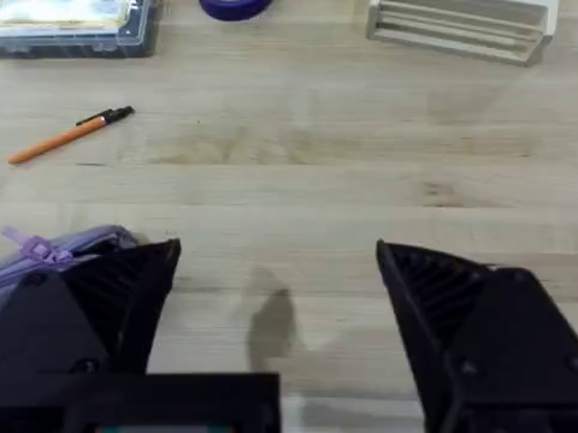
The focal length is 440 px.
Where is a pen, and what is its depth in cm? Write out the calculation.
Pixel: (95, 122)
Edge pixels: (9, 160), (130, 107)
Size in pixels = sqrt((130 - 9)**2 + (160 - 107)**2) = 132 px
Actual size ~ 14.4 cm
Depth = focal length * actual size / size in pixels = 440 * 14.4 / 132 = 48.0 cm
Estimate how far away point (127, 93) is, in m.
0.51
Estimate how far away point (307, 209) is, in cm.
45.2
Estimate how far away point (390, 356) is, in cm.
40.4
